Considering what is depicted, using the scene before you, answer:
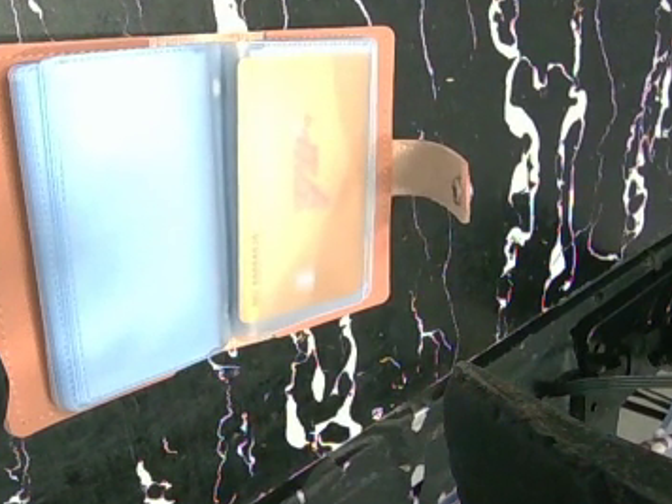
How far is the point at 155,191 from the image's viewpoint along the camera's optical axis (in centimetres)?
20.8

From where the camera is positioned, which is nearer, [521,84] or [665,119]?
[521,84]

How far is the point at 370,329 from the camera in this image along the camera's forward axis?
30.7cm

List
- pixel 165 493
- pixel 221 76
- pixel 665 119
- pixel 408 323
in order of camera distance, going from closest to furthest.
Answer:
pixel 221 76 → pixel 165 493 → pixel 408 323 → pixel 665 119

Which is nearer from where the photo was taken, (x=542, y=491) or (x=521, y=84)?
(x=542, y=491)

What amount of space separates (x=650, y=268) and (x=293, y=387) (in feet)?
0.921

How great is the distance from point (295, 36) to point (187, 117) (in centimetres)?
5.1

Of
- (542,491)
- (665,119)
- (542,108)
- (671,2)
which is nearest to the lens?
(542,491)

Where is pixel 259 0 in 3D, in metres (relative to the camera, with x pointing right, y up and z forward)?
(-0.024, 0.079, 0.235)

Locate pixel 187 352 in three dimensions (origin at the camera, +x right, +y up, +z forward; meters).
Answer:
(-0.047, -0.031, 0.228)

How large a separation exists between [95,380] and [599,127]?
292 millimetres

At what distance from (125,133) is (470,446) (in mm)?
122

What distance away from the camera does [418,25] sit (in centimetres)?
28.7

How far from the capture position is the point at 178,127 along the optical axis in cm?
20.9

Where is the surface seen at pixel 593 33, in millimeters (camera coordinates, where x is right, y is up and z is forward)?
(119, 103, 371)

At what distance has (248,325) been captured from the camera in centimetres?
24.5

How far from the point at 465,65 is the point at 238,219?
0.131 meters

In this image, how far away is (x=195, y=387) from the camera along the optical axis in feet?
0.822

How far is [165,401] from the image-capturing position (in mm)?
242

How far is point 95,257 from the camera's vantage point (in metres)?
0.198

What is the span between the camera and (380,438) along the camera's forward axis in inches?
13.02

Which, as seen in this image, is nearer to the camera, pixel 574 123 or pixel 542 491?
pixel 542 491

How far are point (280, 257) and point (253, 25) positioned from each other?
0.075 meters
